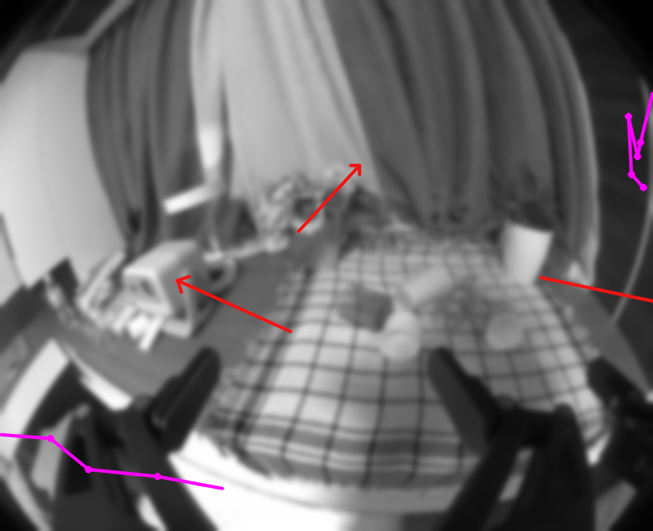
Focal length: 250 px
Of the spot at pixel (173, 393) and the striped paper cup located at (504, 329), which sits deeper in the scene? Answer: The striped paper cup located at (504, 329)
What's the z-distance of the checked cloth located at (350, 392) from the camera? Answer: Roughly 35.6 centimetres
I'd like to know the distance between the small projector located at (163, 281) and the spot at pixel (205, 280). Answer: Roughly 13.0 centimetres
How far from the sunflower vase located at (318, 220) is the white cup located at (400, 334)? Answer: Roughly 27.7 centimetres
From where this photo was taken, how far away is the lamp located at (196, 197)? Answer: Roughly 51.7 centimetres
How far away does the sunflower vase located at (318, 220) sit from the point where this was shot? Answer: Roughly 50.7 centimetres
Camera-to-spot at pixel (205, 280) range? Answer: Roughly 54.6 centimetres
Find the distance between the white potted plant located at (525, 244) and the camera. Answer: Roughly 45.1 centimetres
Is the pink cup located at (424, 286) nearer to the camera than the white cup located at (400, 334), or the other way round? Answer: The white cup
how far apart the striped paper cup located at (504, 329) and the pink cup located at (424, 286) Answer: Roughly 18.4 centimetres
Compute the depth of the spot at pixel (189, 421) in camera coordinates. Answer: Roughly 7.3 centimetres
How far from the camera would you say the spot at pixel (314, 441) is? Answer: Roughly 29.0 centimetres
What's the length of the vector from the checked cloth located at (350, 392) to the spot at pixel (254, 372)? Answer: Roughly 17.1 centimetres
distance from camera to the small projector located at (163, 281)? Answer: Roughly 42.1 centimetres
